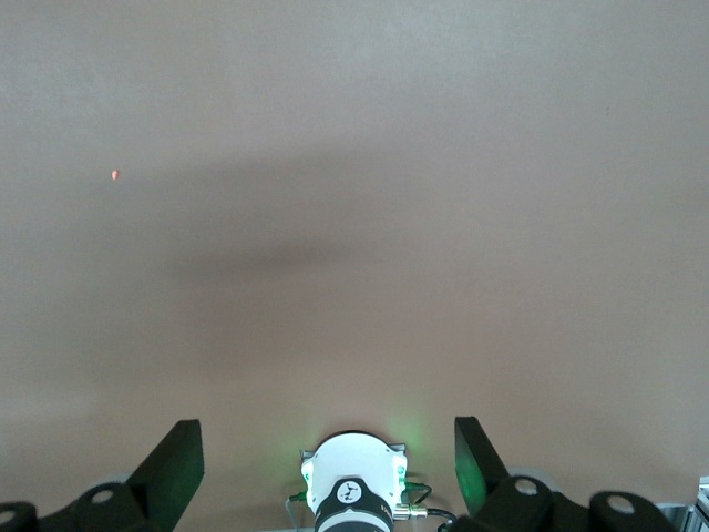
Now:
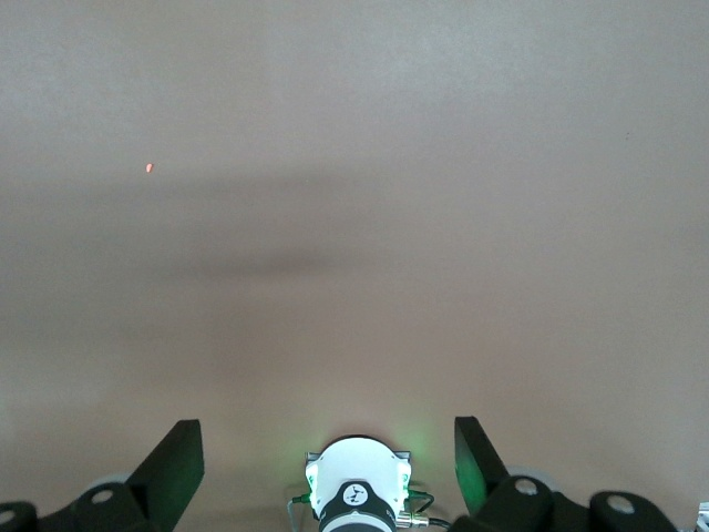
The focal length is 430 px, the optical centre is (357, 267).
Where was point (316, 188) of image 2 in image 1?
[288, 185]
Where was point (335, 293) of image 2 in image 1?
[316, 290]
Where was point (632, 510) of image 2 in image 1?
on the gripper
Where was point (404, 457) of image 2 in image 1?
[400, 449]
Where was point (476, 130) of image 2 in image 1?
[450, 114]
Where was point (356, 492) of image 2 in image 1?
[350, 489]
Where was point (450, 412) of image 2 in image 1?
[446, 404]
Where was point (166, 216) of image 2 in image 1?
[138, 223]
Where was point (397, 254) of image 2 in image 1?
[376, 247]
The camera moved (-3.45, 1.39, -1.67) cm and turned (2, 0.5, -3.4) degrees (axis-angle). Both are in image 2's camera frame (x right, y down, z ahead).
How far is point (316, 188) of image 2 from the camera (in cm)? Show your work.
In image 1: (288, 185)
Lens distortion: small
Without the rotation = (288, 185) rotated by (-2, -0.5, 3.4) degrees = (289, 196)
Parallax in x = 289 - 316 = -27 px
Pixels from centre = 289 - 357 = -68 px
Depth = (focal length * move right - pixels from centre * move ahead) / parallax = (430 * (-3.45) - (-68) * (-1.67)) / (-27) = (-1483.5 - 113.56) / (-27) = -1597.06 / (-27) = 59.2 cm
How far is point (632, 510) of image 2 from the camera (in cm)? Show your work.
In image 1: it moves with the camera, so can't triangulate
Depth by eye ~ 9.2 cm
